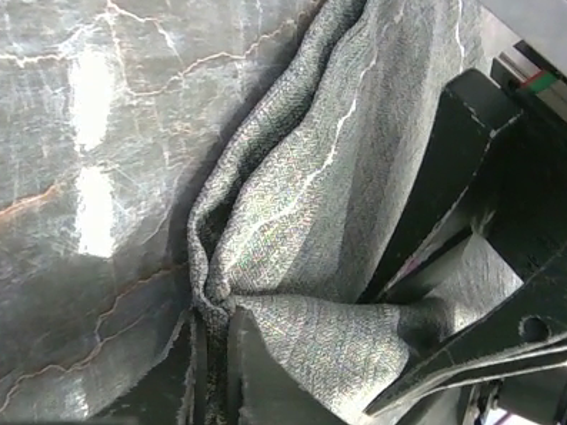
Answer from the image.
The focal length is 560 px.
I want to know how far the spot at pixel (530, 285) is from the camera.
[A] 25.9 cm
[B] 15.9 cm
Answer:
[B] 15.9 cm
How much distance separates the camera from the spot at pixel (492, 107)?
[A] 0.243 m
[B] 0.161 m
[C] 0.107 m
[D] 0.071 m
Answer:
[B] 0.161 m
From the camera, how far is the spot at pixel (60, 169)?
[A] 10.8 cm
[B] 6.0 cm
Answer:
[A] 10.8 cm
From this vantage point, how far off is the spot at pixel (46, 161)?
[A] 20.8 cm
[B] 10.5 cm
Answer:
[B] 10.5 cm
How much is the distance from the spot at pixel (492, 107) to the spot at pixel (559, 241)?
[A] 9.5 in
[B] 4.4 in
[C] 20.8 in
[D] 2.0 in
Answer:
[D] 2.0 in
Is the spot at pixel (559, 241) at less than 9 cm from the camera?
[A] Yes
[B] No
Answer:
[B] No
